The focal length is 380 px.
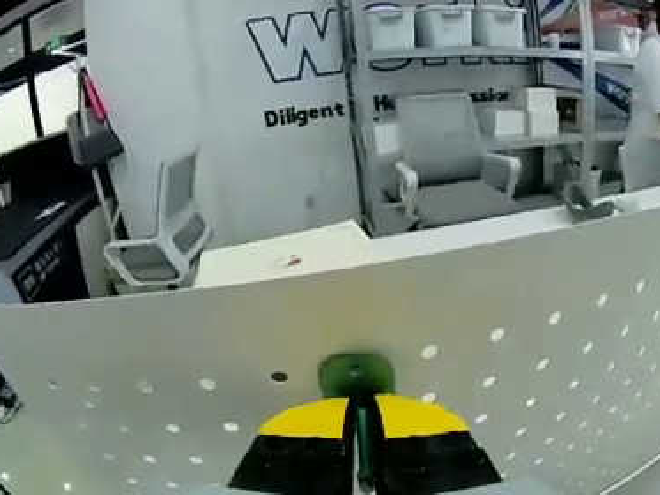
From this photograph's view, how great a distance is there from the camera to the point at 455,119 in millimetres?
1939

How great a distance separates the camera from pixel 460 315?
0.380 ft

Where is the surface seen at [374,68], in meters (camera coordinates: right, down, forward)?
(0.279, -1.172, 2.240)

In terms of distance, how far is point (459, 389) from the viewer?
0.437 ft

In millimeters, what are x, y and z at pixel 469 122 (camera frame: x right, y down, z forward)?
(792, -704, 1940)

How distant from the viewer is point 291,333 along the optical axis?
11.3 cm

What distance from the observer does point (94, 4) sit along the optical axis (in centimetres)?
165.6

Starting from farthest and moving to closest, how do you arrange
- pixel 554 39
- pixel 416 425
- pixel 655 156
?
1. pixel 554 39
2. pixel 655 156
3. pixel 416 425

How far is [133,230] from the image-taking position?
2313 millimetres

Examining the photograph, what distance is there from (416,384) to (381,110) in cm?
245.0

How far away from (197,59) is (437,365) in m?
2.445

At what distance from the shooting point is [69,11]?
212.8cm

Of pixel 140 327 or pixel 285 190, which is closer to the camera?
pixel 140 327

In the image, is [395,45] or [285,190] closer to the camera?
[395,45]

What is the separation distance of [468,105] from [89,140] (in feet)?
7.391

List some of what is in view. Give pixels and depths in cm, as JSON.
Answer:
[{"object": "green hook", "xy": [356, 379], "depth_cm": 11.9}]

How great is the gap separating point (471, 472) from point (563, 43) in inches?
124.34

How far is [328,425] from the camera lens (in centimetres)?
9.2
